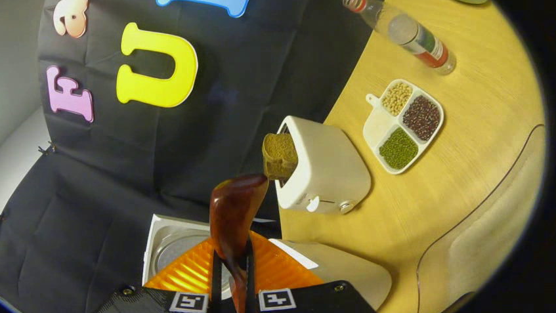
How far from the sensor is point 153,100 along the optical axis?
0.626 metres

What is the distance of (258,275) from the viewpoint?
0.091 metres

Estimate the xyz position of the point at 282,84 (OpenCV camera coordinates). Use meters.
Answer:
(0.023, -0.262, 0.648)

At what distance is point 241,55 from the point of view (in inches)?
22.44

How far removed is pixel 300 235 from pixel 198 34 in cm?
77.9

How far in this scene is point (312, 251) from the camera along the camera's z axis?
1.154ft

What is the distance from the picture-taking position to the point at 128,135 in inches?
27.77

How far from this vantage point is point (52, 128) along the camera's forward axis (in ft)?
2.013

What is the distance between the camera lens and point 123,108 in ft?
2.050

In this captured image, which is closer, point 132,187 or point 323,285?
point 323,285

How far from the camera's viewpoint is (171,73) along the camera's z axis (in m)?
0.582

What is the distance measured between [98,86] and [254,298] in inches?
35.26

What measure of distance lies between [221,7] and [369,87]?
483mm

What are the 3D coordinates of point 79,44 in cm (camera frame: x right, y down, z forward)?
(-71.3, -48.4, 40.8)

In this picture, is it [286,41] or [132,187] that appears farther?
[132,187]

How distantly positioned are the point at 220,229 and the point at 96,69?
0.850 metres

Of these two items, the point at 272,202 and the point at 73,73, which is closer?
the point at 73,73

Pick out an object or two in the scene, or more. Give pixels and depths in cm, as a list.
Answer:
- sectioned dish (406, 124): 35.1 cm
